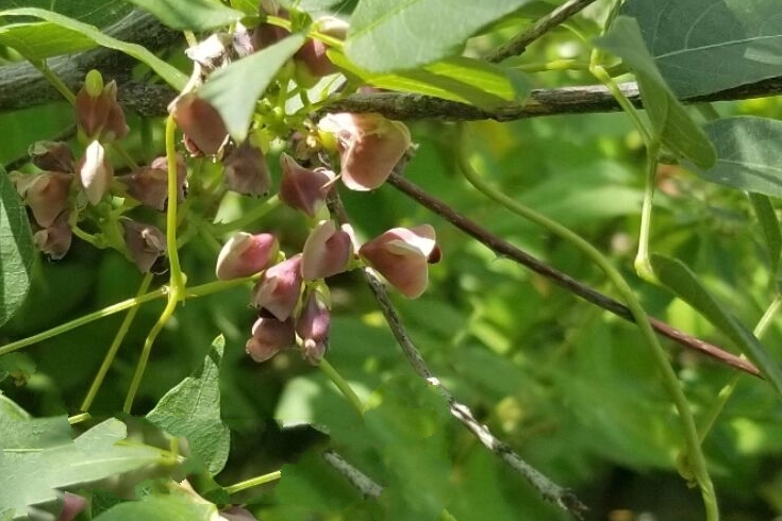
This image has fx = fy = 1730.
Prompt: Could you estimate how far the cluster of buds located at column 96, row 183 is from the camera? Reply in plain English.
Response: The cluster of buds located at column 96, row 183 sits about 11.5 in away.

Prompt: Tell me how wide the cluster of buds located at column 96, row 183 is. Reply in plain English.
Response: My estimate is 1.1 in.

Prompt: Jaw opening for the pink flower bud located at column 366, row 147? Reply in plain English.
Response: Roughly 0.5 in.

Prompt: Give me the width of the dried twig located at column 564, row 276, please. Reply in plain English.
Response: Close to 0.1 in.

Prompt: Estimate the real-world distance between the pink flower bud located at column 366, row 147 and the cluster of buds located at column 96, row 183. Reply in plain English.
Response: About 1.8 in, straight-line.

